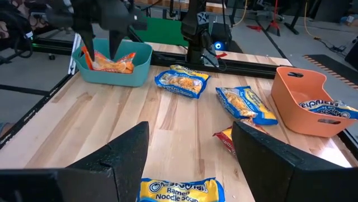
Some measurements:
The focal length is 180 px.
1. Compute the distance between the fingertips and the teal bin at column 120, row 78. In centimeters, please. No need to be exact. Answer in a sentence.
Distance from the claw tips to the teal bin at column 120, row 78 is estimated at 43 centimetres.
2. How far do I need to slide sideways to line up with the blue packet at column 327, row 108 in centimeters? No need to be exact. Answer in a sentence.
The side-to-side move that centers the gripper on the blue packet at column 327, row 108 is 31 centimetres to the right.
